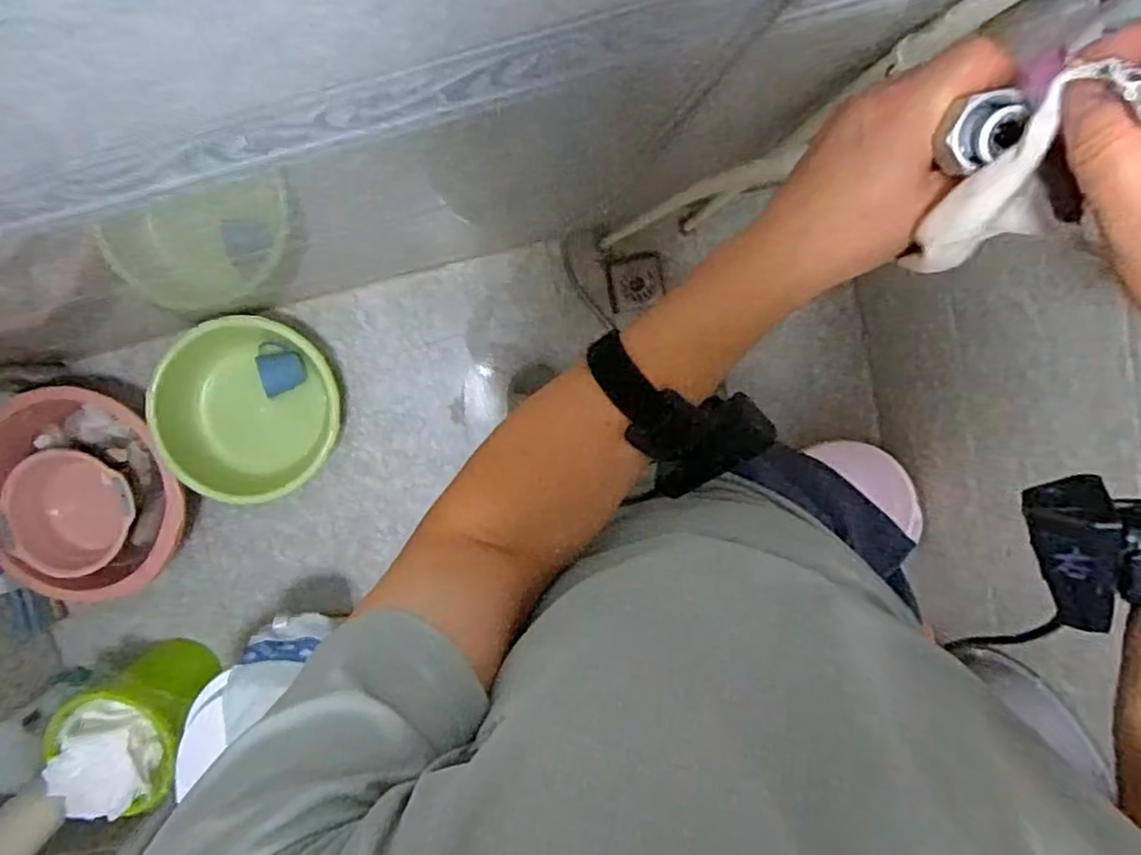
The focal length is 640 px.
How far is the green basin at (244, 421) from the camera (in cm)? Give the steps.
Edge pixels: (145, 409), (344, 409)
Actual span ~ 41.2 cm
Span in pixels = 344 - 145 = 199 px
Distance = focal length * actual span / span in pixels = 640 * 41.2 / 199 = 132.5 cm
